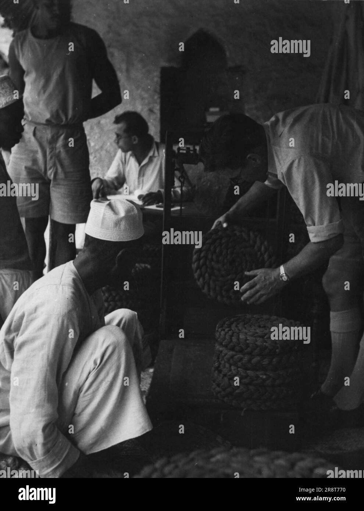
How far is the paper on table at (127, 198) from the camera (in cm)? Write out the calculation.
Edge pixels: (107, 196), (141, 202)
Real size ~ 19.5 cm
Size in the image = sqrt((141 - 107)**2 + (202 - 196)**2) = 35 px
Focal length ~ 600 px
Distance from the camera = focal length * real size / size in the image = 600 * 19.5 / 35 = 334.3 cm
